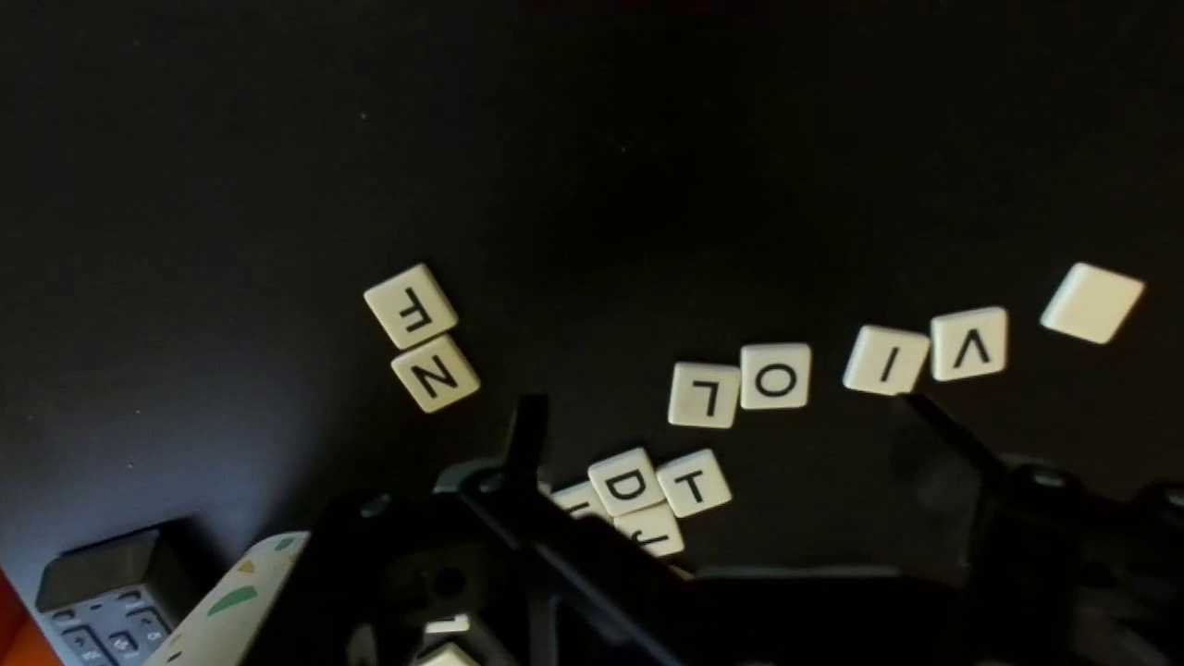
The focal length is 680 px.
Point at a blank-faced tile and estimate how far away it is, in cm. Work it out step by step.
Pixel: (1093, 303)
Edges: (1072, 336), (1112, 271)
Apparent size = sqrt((1112 - 1072)^2 + (336 - 271)^2) = 76 px
True size: about 2.0 cm
Distance from the camera = focal length * true size / apparent size = 680 * 2.0 / 76 = 17.9 cm
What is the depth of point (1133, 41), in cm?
16.0
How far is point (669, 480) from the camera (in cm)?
20.9
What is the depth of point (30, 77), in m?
0.165
